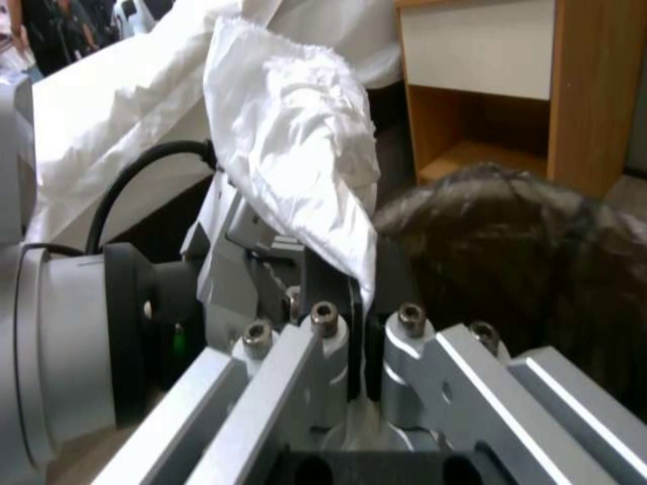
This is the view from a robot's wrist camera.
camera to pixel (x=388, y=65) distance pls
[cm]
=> 84.3 centimeters
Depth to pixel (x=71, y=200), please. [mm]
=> 588 millimeters
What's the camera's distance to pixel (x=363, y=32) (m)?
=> 0.799 meters
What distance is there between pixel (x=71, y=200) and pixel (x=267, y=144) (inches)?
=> 25.3 inches
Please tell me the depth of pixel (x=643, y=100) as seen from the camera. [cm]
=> 72.7 centimeters
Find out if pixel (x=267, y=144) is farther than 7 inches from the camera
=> no
